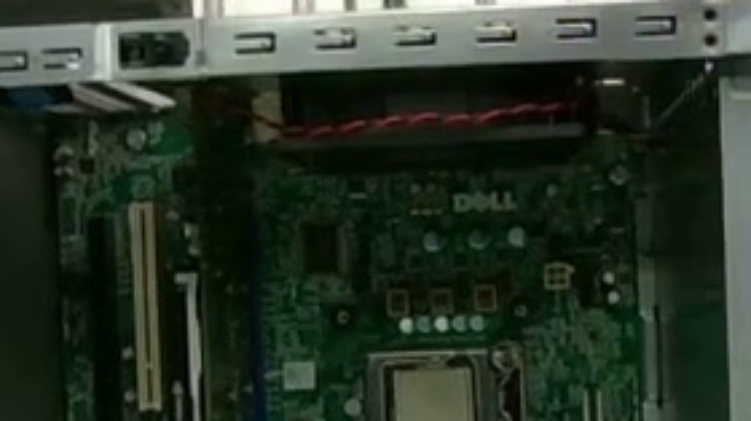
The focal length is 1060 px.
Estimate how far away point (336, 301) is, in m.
0.446
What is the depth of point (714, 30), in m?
0.292
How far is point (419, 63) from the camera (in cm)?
28.9
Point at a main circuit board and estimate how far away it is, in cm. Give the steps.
Position in the image: (309, 328)
Edges: (67, 397), (644, 378)
Span in pixels = √((644 − 67)² + (397 − 378)²) = 577 px
Actual span ≈ 24.3 cm
Distance = focal length × actual span ÷ span in pixels = 1060 × 24.3 ÷ 577 = 44.6 cm
